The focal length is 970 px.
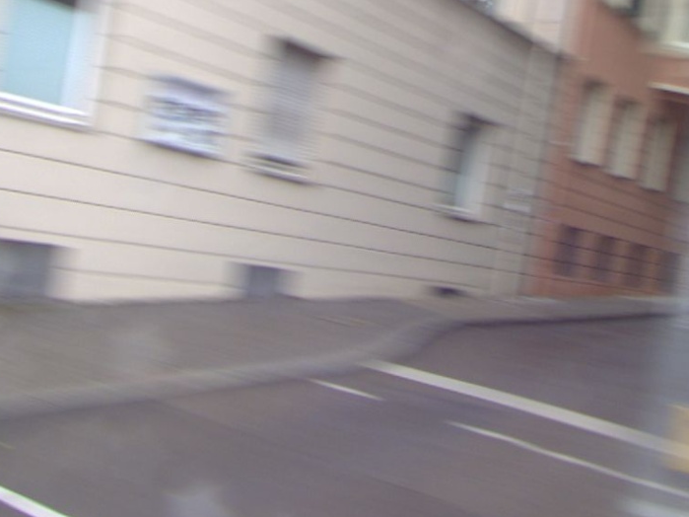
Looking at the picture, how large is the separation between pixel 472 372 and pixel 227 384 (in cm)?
315

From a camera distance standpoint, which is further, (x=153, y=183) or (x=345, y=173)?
(x=345, y=173)

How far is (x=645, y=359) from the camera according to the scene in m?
13.3

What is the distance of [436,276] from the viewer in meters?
15.5

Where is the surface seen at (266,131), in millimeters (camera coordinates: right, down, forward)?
(-979, -1527, 12178)

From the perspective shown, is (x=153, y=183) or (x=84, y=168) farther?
(x=153, y=183)

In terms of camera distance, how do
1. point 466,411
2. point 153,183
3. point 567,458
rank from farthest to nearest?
1. point 153,183
2. point 466,411
3. point 567,458

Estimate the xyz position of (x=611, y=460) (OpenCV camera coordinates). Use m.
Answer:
(2.08, 1.51, 7.58)

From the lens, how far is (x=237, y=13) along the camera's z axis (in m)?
11.3

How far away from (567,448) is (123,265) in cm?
518

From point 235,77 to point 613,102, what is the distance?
1101 cm

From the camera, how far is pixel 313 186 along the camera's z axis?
41.9ft

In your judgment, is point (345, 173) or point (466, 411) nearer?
point (466, 411)

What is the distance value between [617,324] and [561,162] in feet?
10.1

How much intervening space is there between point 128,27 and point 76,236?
2136 mm

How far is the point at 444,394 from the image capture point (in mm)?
8999

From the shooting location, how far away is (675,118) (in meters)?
22.8

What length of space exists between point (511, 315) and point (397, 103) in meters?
3.82

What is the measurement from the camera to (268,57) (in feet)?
38.5

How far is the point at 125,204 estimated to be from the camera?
34.0 ft

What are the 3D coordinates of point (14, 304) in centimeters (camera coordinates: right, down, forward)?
(-320, 42, 946)

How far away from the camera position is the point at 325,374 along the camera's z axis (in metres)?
9.17

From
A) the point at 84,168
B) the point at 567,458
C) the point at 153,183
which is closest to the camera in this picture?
the point at 567,458
